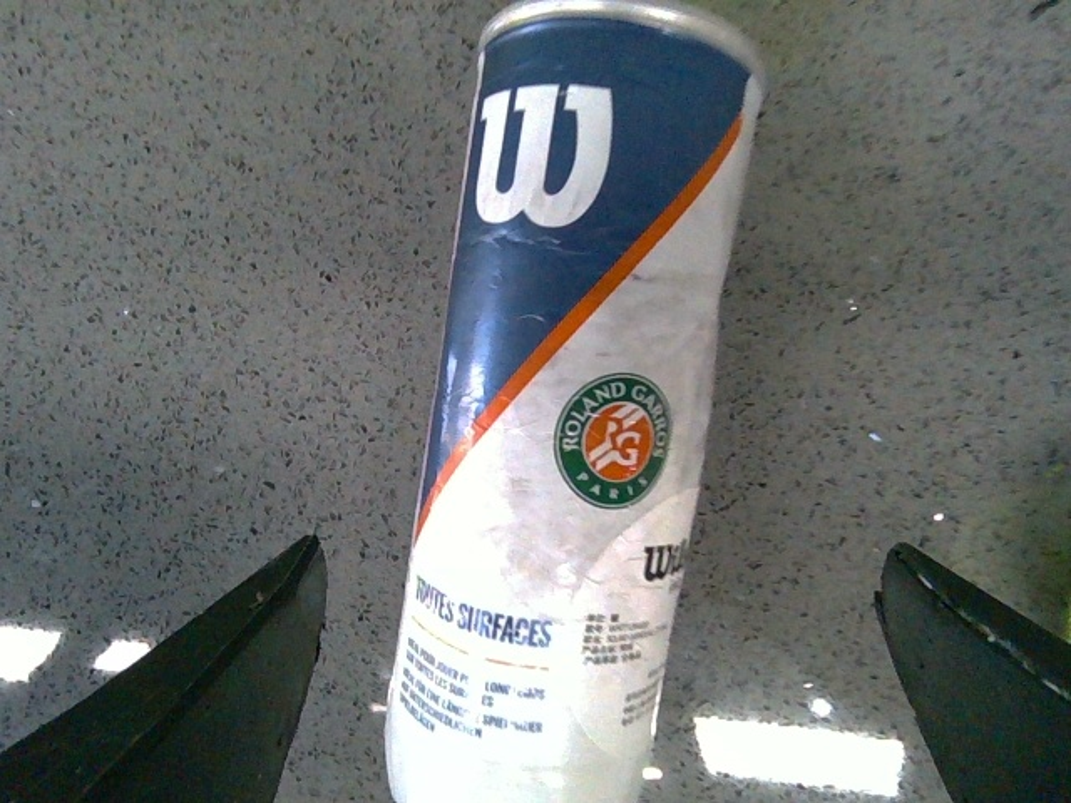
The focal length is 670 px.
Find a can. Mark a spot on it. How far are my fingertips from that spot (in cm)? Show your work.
Where the fingertips would meet: at (588, 559), depth ≈ 10.0 cm
Can: at (614, 112), depth ≈ 13.5 cm
Ahead = object depth - fingertip depth = 13.5 - 10.0 = 3.5 cm
Right of the fingertips ≈ 0.8 cm
Down from the fingertips ≈ -8.3 cm
Distance = √(ahead² + right² + down²) = √(3.5² + 0.8² + (-8.3)²) = 9.0 cm
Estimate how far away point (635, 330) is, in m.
0.14
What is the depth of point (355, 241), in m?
0.22
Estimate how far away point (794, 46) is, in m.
0.20
